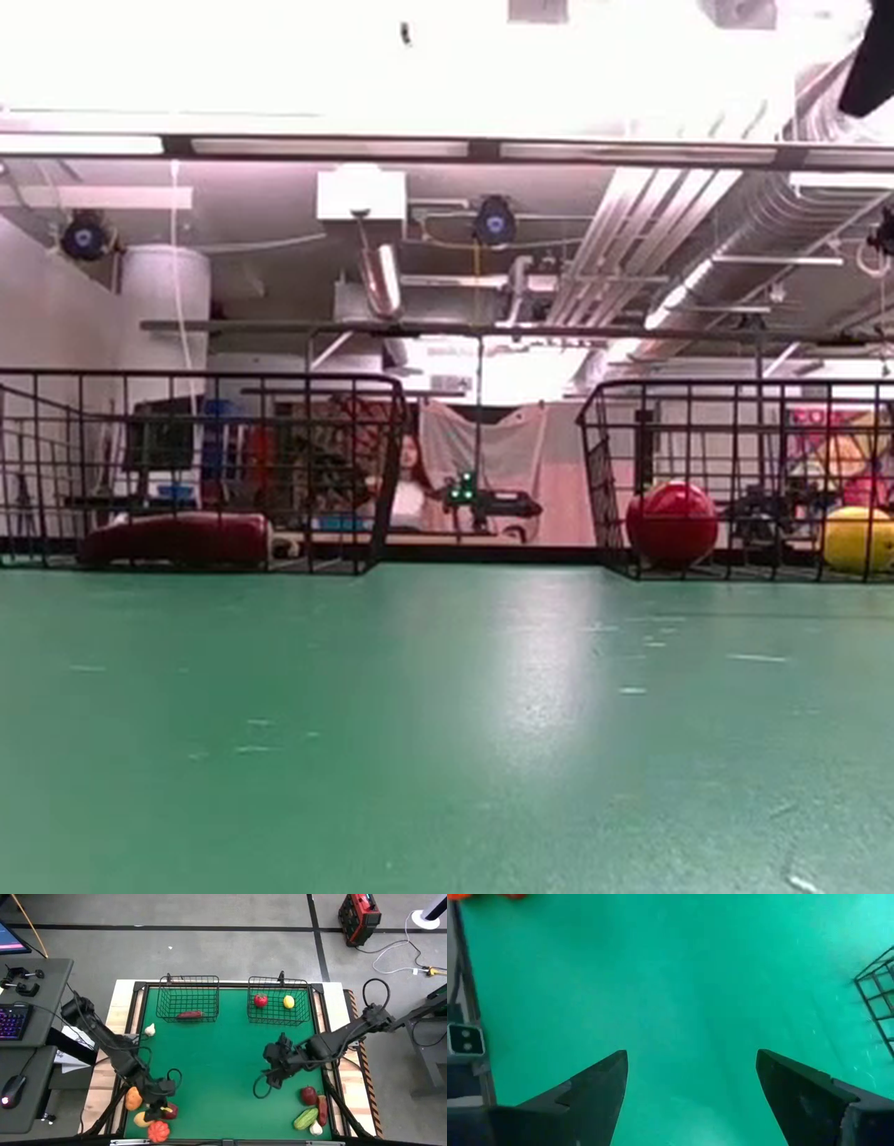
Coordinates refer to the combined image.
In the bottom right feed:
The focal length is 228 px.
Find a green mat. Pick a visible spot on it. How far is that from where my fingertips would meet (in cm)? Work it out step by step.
Where the fingertips would meet: at (696, 1059), depth ≈ 10.9 cm
Green mat: at (691, 1055), depth ≈ 31.4 cm
Forward = object depth - fingertip depth = 31.4 - 10.9 = 20.5 cm
Right of the fingertips ≈ 1.2 cm
Down from the fingertips ≈ 3.0 cm
Straight-line distance = sqrt(forward^2 + right^2 + down^2) = sqrt(20.5^2 + 1.2^2 + 3.0^2) = 20.8 cm
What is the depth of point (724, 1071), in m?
0.307
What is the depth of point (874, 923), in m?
0.336
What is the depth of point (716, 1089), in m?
0.303
